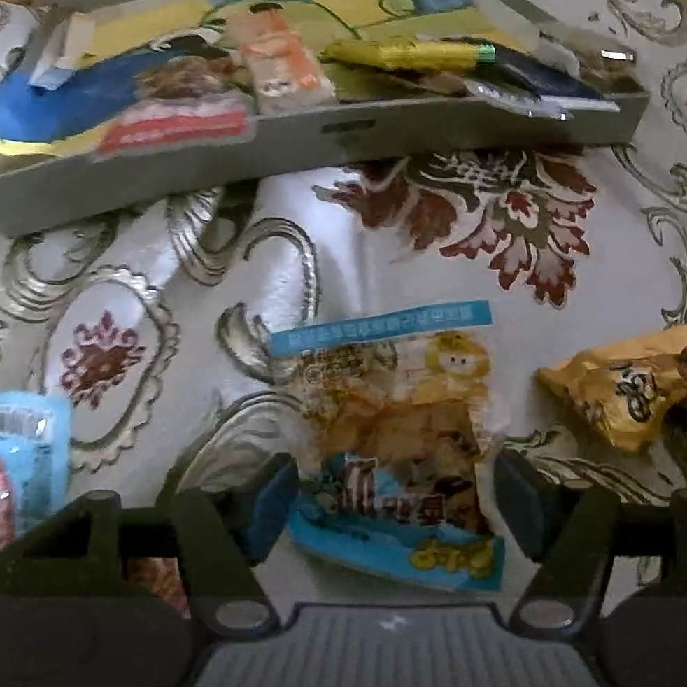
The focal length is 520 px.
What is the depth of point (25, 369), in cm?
16.5
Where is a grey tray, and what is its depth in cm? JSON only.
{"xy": [54, 192], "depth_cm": 17.6}
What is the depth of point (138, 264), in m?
0.19
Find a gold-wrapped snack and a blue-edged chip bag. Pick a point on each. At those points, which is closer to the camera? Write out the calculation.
Gold-wrapped snack: at (626, 384), depth ≈ 17.8 cm
Blue-edged chip bag: at (400, 413), depth ≈ 15.1 cm
Comparison: 15.1 < 17.8
Answer: blue-edged chip bag
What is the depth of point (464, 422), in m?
0.15
